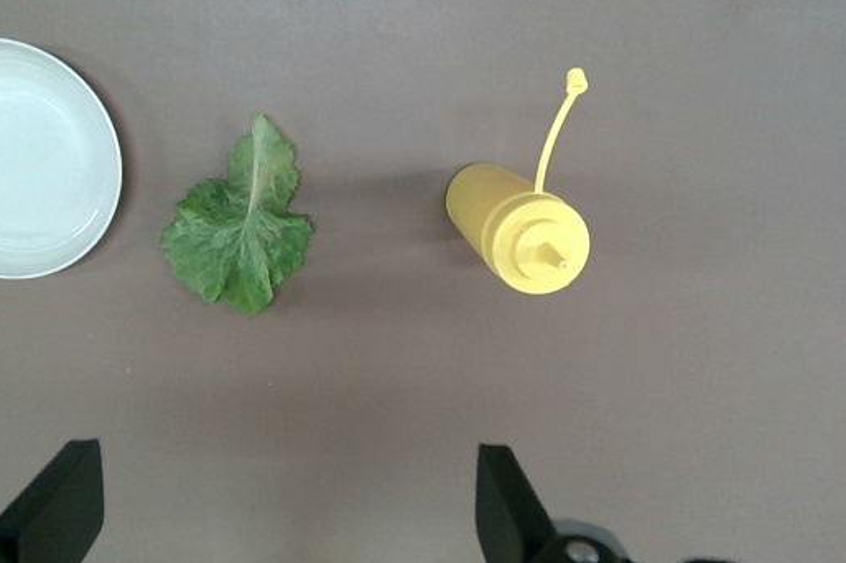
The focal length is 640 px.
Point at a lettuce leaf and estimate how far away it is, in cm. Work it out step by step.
Pixel: (239, 226)
Edge pixels: (191, 290), (298, 169)
Size in pixels = √((298 − 191)² + (290 − 169)²) = 162 px
Actual size ≈ 14.3 cm
Distance from the camera = focal length × actual size / size in pixels = 640 × 14.3 / 162 = 56.5 cm
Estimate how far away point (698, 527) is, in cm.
63.9
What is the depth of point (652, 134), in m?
0.544
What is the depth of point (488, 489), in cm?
13.8
